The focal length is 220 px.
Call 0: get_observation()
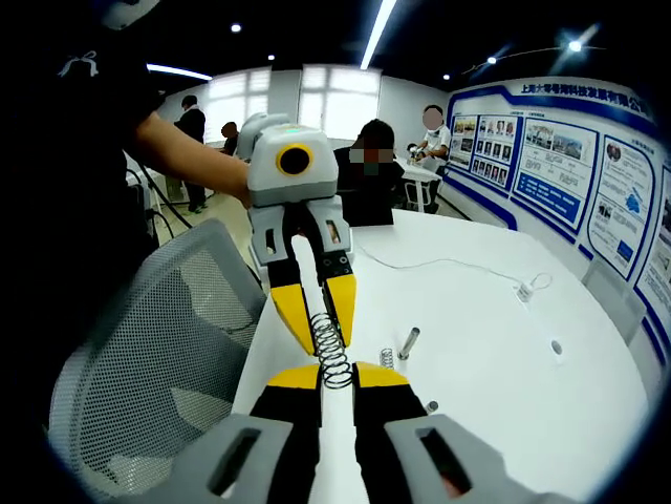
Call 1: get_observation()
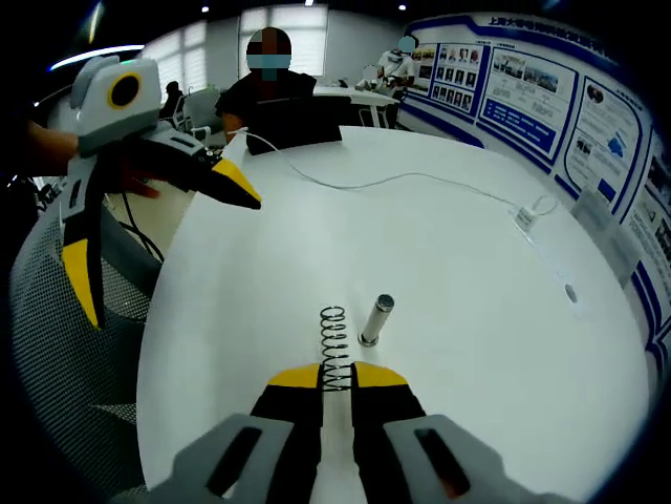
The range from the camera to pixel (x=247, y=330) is 0.17 m.
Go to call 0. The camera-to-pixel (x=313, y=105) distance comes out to 3.66 m.
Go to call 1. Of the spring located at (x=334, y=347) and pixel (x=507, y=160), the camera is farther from pixel (x=507, y=160).
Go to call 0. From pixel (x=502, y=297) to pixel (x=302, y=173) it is 0.51 m.
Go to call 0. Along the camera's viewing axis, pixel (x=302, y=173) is 0.16 m out.
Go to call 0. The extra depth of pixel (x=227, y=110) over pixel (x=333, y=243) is 3.37 m.
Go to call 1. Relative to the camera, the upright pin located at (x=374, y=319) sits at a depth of 0.14 m.
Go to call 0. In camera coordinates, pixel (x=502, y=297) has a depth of 0.41 m.
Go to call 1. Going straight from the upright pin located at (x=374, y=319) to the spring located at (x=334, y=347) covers 0.04 m.
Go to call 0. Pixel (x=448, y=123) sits 3.57 m from the camera.
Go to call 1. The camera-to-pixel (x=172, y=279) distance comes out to 0.19 m.
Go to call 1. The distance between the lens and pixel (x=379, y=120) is 1.94 m.
